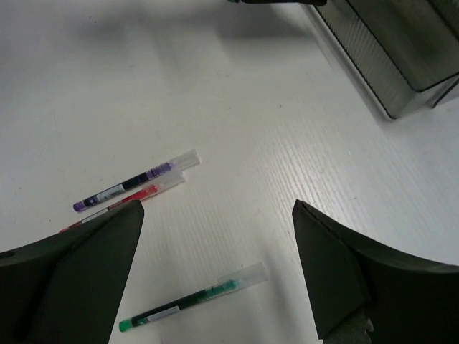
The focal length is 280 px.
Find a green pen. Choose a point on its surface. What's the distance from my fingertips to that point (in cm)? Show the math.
Where the fingertips would meet: pixel (217, 207), depth ≈ 14.9 cm
Green pen: pixel (252, 275), depth ≈ 25.2 cm
Forward = object depth - fingertip depth = 25.2 - 14.9 = 10.3 cm
Right of the fingertips ≈ 2.7 cm
Down from the fingertips ≈ 7.3 cm
Distance = √(forward² + right² + down²) = √(10.3² + 2.7² + 7.3²) = 12.9 cm
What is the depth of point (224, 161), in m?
0.286
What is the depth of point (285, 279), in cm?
24.6
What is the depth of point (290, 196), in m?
0.266
